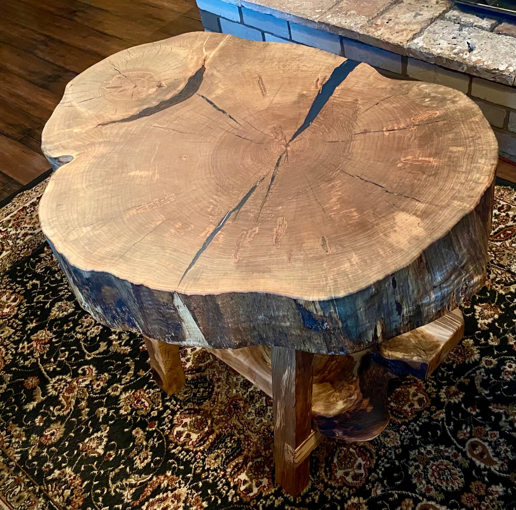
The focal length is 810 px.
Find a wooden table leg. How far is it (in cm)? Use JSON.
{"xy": [291, 414], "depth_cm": 154.4}
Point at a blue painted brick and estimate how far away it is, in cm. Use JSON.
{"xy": [372, 55], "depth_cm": 243.7}
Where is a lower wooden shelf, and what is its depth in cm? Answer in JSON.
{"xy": [358, 377], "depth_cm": 165.7}
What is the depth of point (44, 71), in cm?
321.0
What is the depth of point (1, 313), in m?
2.159
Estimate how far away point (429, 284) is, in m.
1.339
